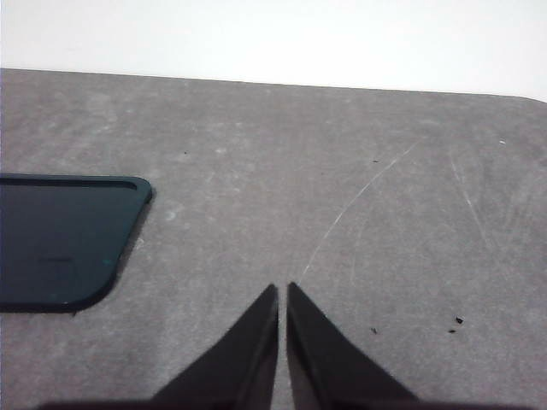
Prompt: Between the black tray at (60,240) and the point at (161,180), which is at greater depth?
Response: the point at (161,180)

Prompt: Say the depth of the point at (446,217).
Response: 37 centimetres

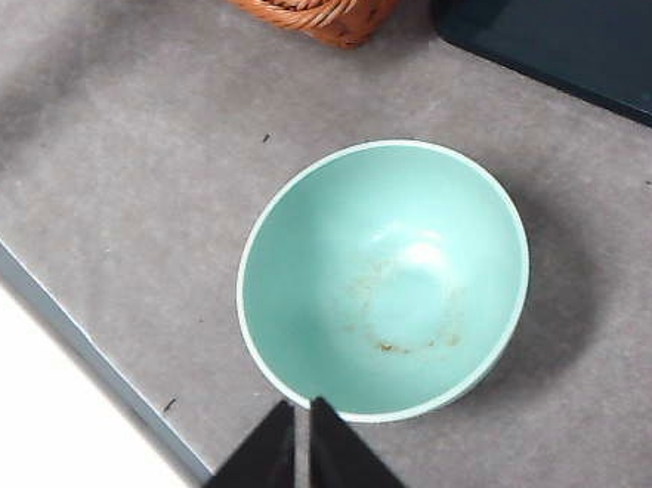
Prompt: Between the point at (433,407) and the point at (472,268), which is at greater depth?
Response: the point at (472,268)

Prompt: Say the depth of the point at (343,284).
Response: 32 centimetres

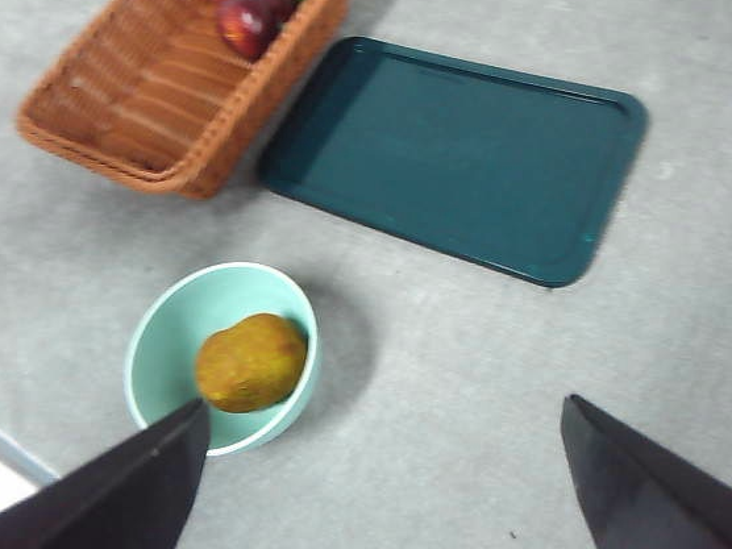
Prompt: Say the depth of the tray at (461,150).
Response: 44 centimetres

